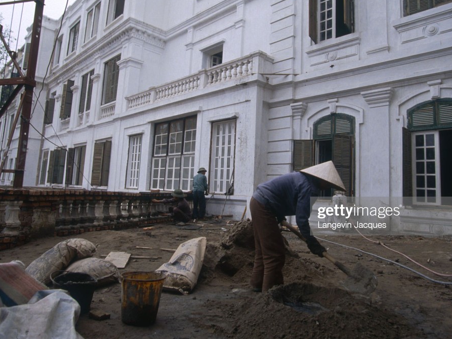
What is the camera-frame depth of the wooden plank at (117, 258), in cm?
494.1
